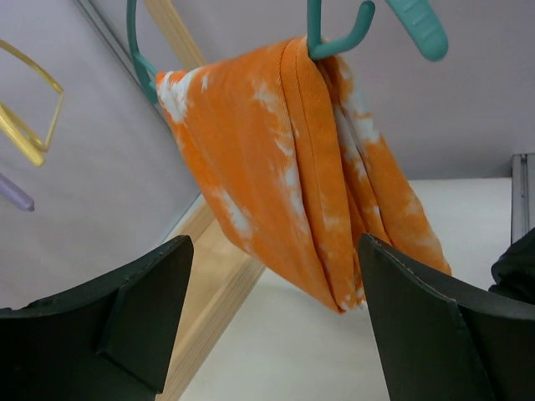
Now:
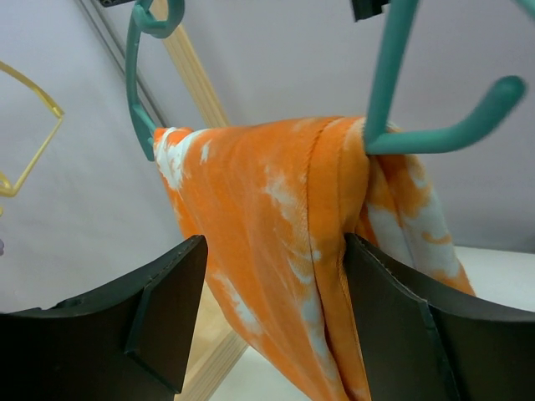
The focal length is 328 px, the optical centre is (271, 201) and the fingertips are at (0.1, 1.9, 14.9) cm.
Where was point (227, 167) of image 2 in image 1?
[223, 89]
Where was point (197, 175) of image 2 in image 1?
[199, 101]
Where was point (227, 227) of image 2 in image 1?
[225, 140]
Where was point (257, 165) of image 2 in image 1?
[245, 81]
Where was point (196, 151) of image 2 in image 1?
[197, 83]
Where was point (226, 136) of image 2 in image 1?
[221, 66]
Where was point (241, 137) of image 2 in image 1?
[232, 64]
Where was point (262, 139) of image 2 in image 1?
[248, 62]
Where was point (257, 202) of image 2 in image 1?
[249, 108]
